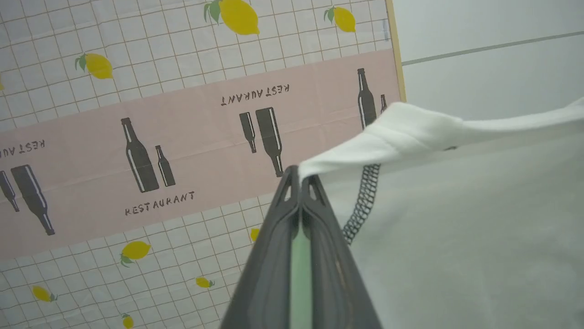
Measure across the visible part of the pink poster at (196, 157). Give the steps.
Actual size ≈ 25.5 cm
Edge pixels: (180, 90), (209, 208)
Size in the image = √((209 − 180)² + (208 − 90)²) = 122 px
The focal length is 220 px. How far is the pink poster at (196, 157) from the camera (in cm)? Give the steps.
Distance = focal length × actual size / size in the image = 220 × 25.5 / 122 = 46.0 cm
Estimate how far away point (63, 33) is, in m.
0.398
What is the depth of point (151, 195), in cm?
47.2
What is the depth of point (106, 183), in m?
0.451
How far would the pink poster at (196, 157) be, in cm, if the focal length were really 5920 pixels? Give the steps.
Distance = focal length × actual size / size in the image = 5920 × 25.5 / 122 = 1237.4 cm
